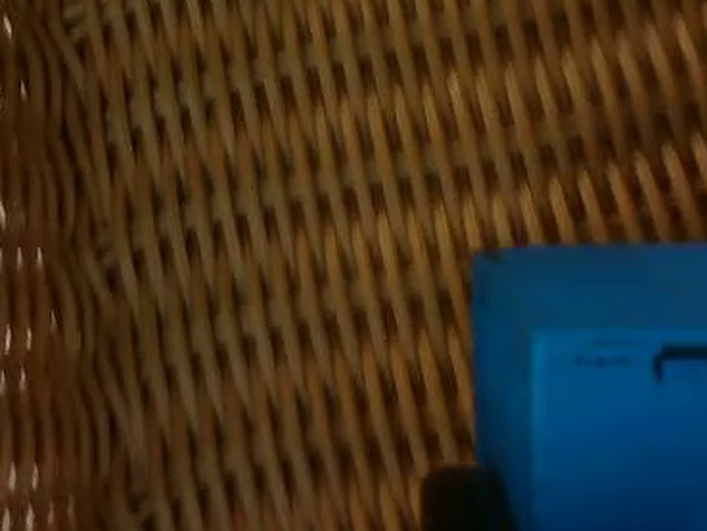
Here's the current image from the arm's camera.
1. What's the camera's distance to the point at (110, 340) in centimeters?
22.7 centimetres
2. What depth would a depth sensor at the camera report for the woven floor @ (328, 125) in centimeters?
23.2 centimetres
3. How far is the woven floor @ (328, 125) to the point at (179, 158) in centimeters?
3.1 centimetres
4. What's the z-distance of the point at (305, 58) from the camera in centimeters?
23.5 centimetres
